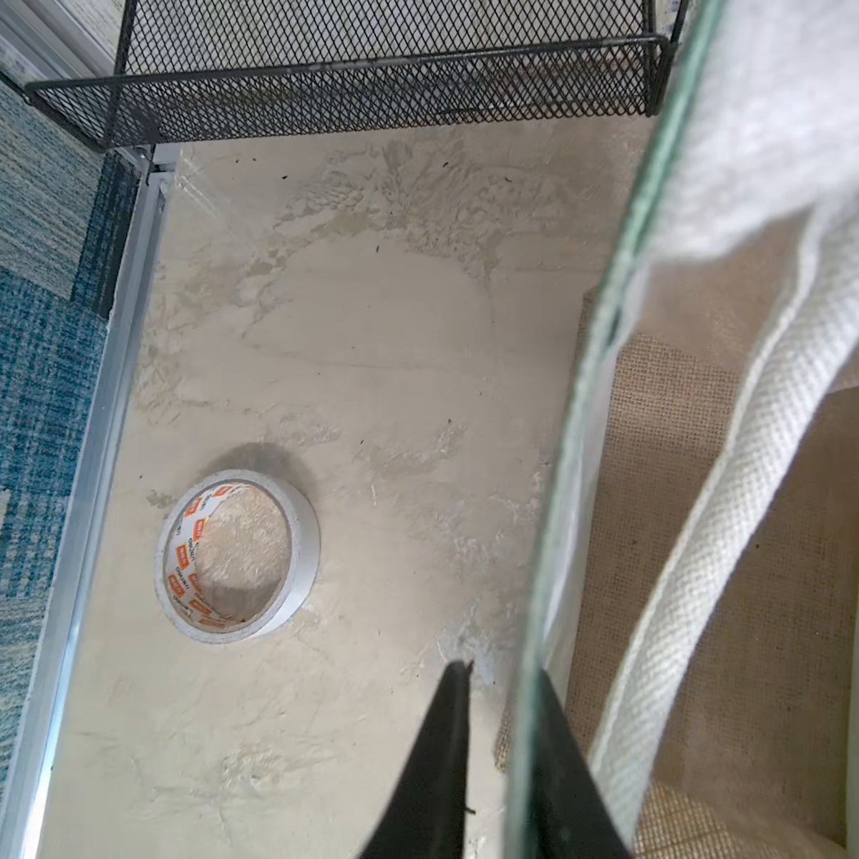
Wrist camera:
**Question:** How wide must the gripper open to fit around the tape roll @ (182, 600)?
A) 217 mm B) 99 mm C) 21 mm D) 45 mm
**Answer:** B

